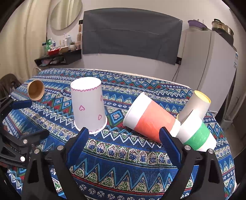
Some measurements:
Question: Identify the one closer to the camera: the grey covered panel near (130, 35) or point (172, 105).
Answer: Point (172, 105)

Question: Could you check which is nearer to the camera, the red-banded cup near (150, 116) or point (111, 54)?
Answer: The red-banded cup near (150, 116)

Question: Find the depth of the green-banded cup near (196, 133). I need it in mm.
Answer: 118mm

Question: What depth does the camera see point (79, 100) at, in mm?
Answer: 135mm

